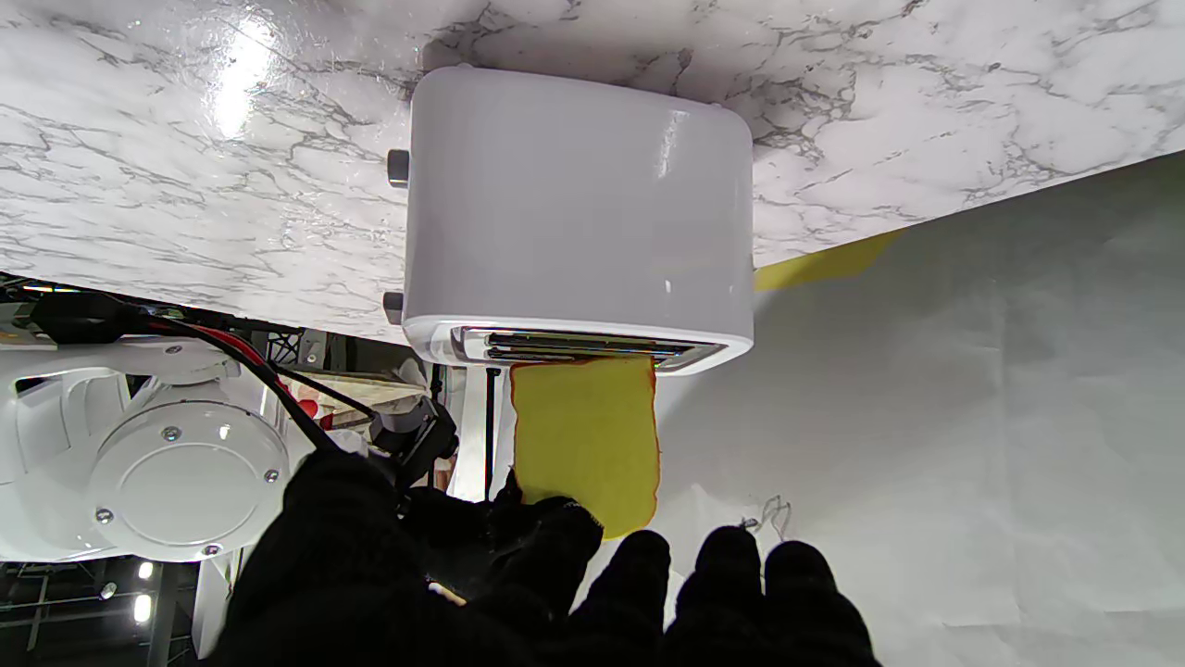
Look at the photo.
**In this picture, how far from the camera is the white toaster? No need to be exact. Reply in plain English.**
The white toaster sits 283 mm from the camera.

